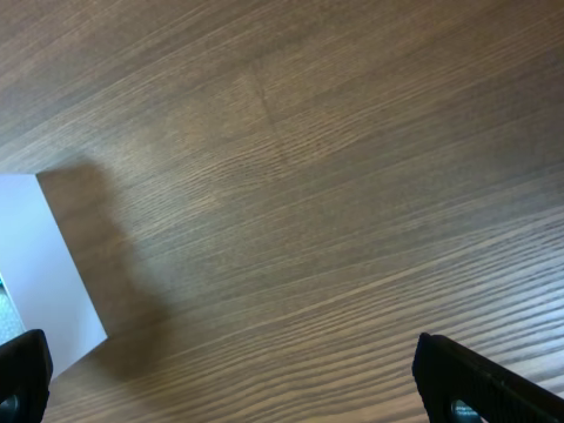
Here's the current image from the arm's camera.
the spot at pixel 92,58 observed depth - 35.7cm
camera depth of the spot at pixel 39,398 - 8.5cm
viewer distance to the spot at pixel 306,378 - 36.3cm
